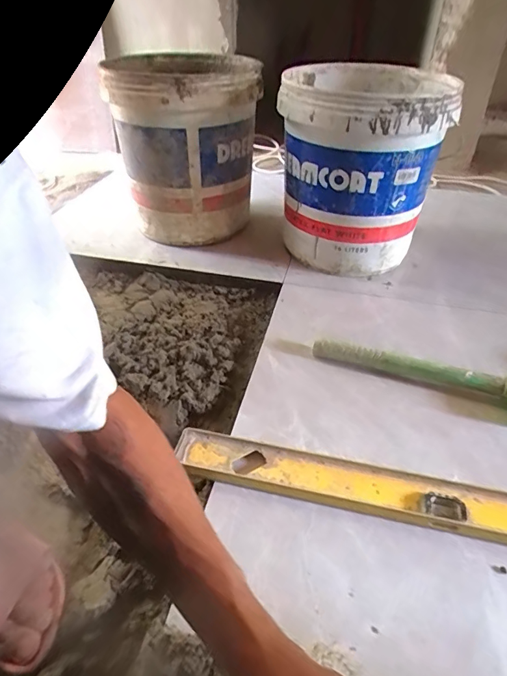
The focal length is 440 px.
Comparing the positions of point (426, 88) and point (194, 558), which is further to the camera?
point (426, 88)

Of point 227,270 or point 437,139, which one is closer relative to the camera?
point 437,139

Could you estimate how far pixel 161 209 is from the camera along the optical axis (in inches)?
35.22

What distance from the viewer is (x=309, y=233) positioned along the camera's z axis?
84.3 cm

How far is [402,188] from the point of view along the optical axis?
0.76 metres

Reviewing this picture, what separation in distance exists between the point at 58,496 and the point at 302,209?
616mm

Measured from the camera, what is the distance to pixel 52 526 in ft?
1.74

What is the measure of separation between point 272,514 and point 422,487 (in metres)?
0.17

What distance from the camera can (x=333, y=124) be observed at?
2.156ft

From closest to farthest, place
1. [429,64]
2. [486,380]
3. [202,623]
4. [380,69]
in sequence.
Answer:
1. [202,623]
2. [486,380]
3. [380,69]
4. [429,64]

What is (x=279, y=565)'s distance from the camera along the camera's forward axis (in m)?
0.44

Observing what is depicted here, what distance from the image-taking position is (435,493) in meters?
0.48

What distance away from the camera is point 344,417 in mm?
592

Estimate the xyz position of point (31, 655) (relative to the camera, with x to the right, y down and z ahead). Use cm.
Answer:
(-20.0, 28.6, 39.4)

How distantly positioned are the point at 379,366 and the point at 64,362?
1.564 feet

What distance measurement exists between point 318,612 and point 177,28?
1590 millimetres

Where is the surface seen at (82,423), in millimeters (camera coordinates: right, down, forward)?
(-119, 60, 305)

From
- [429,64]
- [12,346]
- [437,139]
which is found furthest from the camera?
[429,64]

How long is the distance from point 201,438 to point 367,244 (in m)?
0.50

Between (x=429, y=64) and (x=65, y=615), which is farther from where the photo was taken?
(x=429, y=64)

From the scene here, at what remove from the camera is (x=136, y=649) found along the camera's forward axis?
410 millimetres

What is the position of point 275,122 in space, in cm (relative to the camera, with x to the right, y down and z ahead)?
(7.9, -78.3, 159.2)

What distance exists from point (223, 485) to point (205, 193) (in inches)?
23.03
